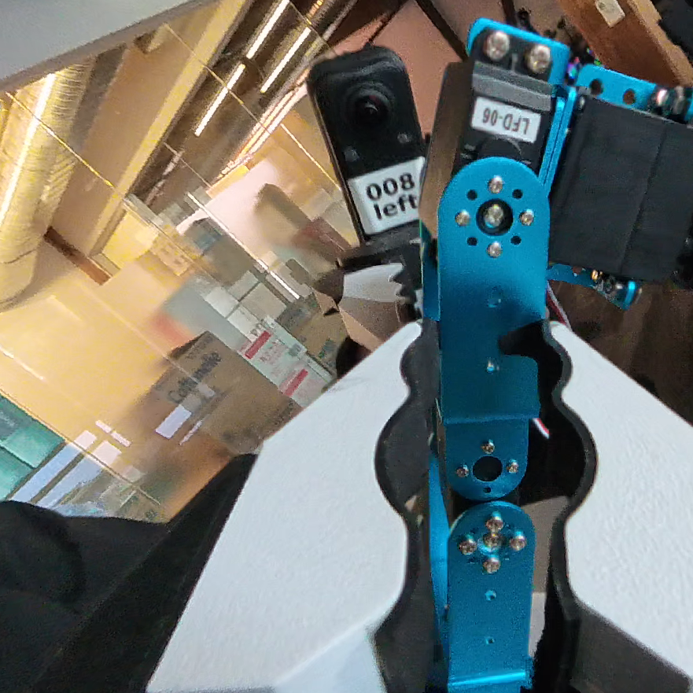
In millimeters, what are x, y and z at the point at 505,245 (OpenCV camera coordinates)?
(36, -22, 135)

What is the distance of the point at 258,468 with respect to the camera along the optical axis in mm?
97

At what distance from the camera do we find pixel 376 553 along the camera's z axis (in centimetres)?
7.8

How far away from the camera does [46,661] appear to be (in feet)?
1.414

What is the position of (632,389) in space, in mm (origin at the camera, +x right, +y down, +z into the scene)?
(49, 7, 99)

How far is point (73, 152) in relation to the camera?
4.527m

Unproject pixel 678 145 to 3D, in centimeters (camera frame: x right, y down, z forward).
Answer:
(8.1, -4.9, 14.2)

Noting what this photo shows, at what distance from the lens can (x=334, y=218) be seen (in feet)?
11.597

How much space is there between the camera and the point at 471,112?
14.1 cm

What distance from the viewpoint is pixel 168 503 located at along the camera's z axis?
2.560 metres

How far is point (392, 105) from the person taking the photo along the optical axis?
0.975 feet

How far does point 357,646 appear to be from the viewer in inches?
2.68
